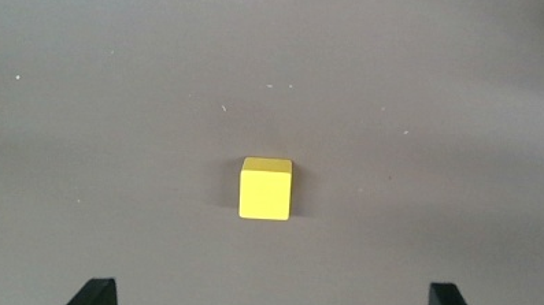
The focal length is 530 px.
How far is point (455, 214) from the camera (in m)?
0.577
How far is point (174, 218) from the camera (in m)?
0.583
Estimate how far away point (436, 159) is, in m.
0.565
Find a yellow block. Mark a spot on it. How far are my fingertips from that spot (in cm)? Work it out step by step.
Where the fingertips would meet: pixel (278, 296), depth: about 16.4 cm
Yellow block: pixel (265, 177), depth: about 52.5 cm
Forward = object depth - fingertip depth = 52.5 - 16.4 = 36.1 cm
Right of the fingertips: about -3.7 cm
Down from the fingertips: about 1.3 cm
Distance = sqrt(forward^2 + right^2 + down^2) = sqrt(36.1^2 + (-3.7)^2 + 1.3^2) = 36.3 cm
